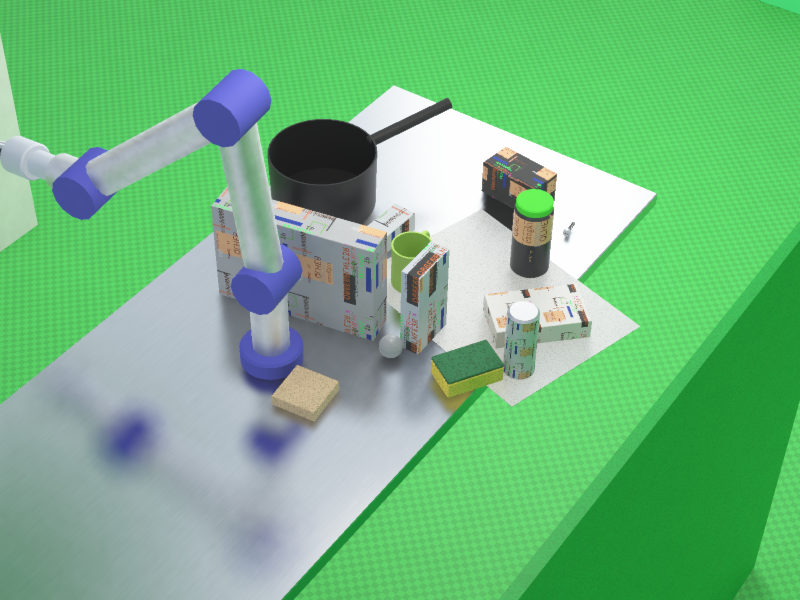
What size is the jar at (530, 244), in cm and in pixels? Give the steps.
Actual size ≈ 16.1 cm
Edges: (527, 277), (536, 189)
Size in pixels = sqrt((536 - 527)^2 + (277 - 189)^2) = 88 px
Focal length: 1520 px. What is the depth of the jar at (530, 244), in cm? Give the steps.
Depth = focal length * actual size / size in pixels = 1520 * 16.1 / 88 = 278.1 cm
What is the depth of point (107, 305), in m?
3.92
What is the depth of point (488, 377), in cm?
248.1
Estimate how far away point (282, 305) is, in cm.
242.9
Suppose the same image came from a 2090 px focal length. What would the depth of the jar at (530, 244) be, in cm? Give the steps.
Depth = focal length * actual size / size in pixels = 2090 * 16.1 / 88 = 382.4 cm
